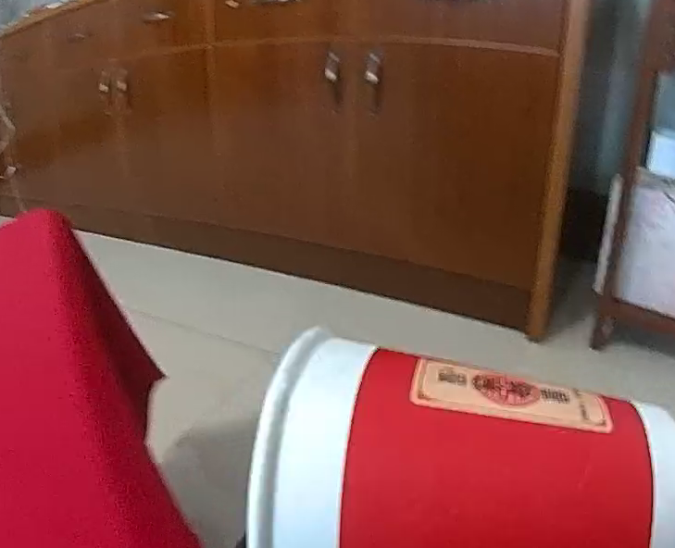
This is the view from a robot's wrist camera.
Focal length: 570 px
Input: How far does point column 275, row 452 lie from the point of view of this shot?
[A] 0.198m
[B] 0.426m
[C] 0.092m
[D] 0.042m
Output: [C] 0.092m
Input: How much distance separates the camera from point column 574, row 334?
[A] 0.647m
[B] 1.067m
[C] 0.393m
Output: [B] 1.067m
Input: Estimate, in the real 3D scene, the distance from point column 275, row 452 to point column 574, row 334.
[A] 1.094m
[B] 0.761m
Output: [A] 1.094m
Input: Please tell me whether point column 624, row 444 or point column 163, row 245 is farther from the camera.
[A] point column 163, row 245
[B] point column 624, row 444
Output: [A] point column 163, row 245
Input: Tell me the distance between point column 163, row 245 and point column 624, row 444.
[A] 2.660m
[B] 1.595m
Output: [B] 1.595m
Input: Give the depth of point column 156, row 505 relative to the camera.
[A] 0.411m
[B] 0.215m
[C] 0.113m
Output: [B] 0.215m
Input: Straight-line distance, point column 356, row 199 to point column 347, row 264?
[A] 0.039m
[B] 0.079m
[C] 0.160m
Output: [C] 0.160m
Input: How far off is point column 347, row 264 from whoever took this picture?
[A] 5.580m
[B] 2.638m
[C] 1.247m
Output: [C] 1.247m
